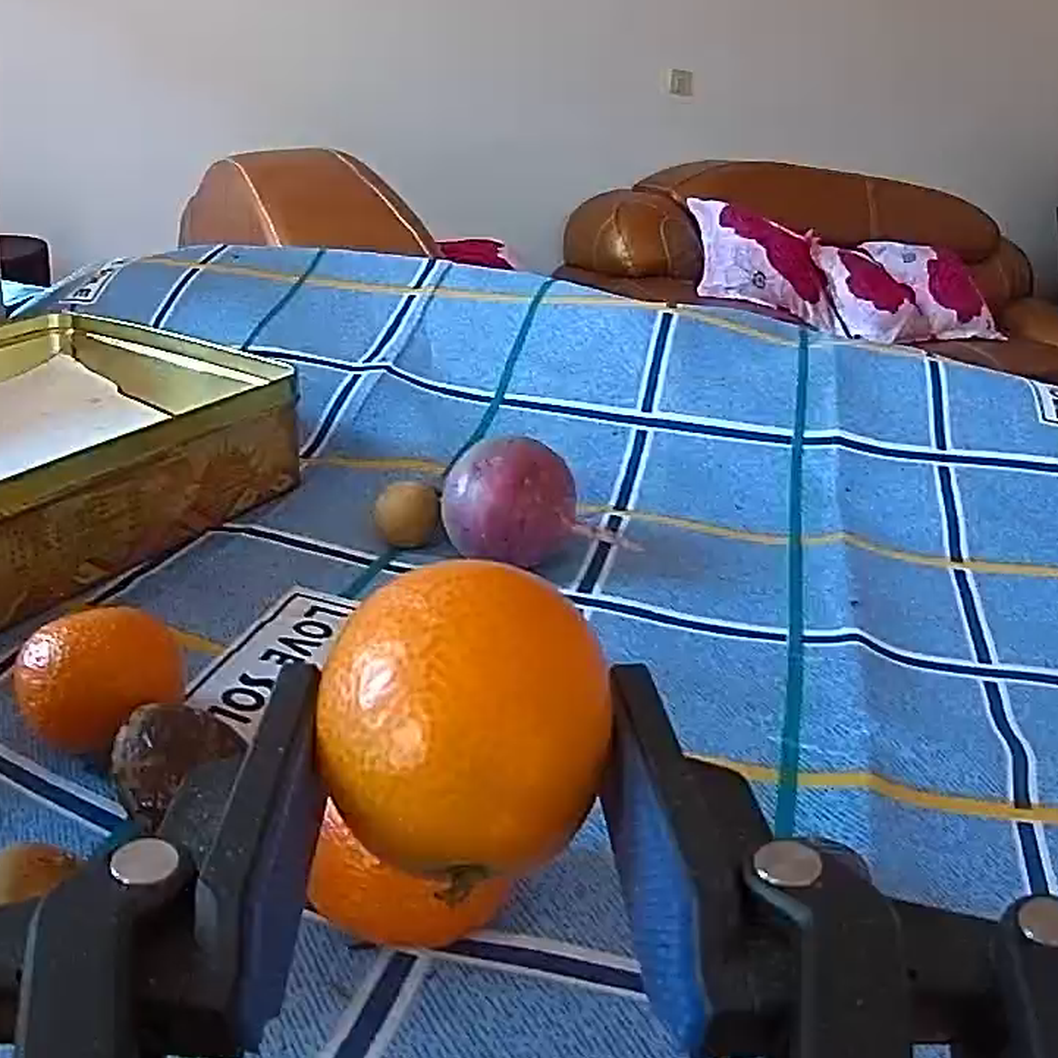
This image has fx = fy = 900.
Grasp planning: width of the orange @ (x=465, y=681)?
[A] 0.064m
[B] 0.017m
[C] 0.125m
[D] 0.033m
D
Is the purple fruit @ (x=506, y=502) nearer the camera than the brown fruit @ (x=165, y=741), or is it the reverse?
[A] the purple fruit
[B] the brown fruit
B
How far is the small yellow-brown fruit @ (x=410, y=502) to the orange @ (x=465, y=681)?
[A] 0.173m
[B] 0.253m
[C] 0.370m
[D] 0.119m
B
